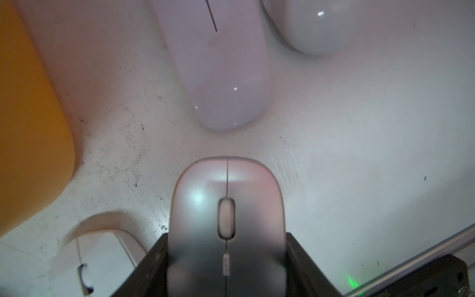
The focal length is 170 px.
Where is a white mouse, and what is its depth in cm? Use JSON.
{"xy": [211, 31], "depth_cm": 9.4}
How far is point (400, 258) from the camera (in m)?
0.168
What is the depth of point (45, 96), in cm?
9.4
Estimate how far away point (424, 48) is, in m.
0.138
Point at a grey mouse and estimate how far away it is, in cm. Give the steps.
Pixel: (226, 234)
Edges: (169, 227), (284, 227)
Apparent size = 284 - 169 = 115 px
Physical size ≈ 5.4 cm
Depth = focal length * physical size / apparent size = 170 * 5.4 / 115 = 8.0 cm
